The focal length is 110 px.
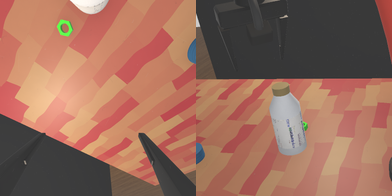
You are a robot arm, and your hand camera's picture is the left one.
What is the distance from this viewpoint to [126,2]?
15.7cm

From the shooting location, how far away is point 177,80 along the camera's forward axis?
220mm

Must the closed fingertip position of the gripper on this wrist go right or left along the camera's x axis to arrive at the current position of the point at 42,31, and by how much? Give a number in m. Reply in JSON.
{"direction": "left", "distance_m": 0.079}

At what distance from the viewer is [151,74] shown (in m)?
0.214

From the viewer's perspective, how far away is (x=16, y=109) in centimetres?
25.7

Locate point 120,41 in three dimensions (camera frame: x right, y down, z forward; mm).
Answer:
(36, -91, 183)

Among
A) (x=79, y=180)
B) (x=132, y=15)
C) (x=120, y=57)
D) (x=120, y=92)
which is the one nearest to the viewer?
(x=132, y=15)

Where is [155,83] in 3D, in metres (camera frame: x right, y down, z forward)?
(0.113, -0.029, 0.224)

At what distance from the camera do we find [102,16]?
16.5 cm

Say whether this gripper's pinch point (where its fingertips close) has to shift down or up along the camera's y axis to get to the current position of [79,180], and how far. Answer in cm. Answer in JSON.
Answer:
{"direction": "down", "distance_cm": 36.7}

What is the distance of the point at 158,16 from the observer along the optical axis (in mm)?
166

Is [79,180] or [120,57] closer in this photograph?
[120,57]

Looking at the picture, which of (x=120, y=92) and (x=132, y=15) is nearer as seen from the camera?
(x=132, y=15)

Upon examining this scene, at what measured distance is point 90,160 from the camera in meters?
0.674

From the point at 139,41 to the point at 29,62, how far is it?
7.51 inches

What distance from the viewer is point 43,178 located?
0.463 meters

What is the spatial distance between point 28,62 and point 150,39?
0.211 metres

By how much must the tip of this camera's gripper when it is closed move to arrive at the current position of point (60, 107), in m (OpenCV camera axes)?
(-0.077, -0.017, 0.138)

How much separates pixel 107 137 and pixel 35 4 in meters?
0.306

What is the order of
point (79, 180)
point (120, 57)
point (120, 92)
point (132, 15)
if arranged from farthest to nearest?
point (79, 180)
point (120, 92)
point (120, 57)
point (132, 15)

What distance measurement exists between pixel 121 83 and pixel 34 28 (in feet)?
0.558

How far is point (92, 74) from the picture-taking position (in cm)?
21.2

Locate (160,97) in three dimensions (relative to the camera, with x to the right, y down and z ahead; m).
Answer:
(0.133, -0.002, 0.241)

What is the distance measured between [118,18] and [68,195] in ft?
2.087

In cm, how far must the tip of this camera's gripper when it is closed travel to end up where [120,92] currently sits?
13.9

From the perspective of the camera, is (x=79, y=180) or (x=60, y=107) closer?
(x=60, y=107)
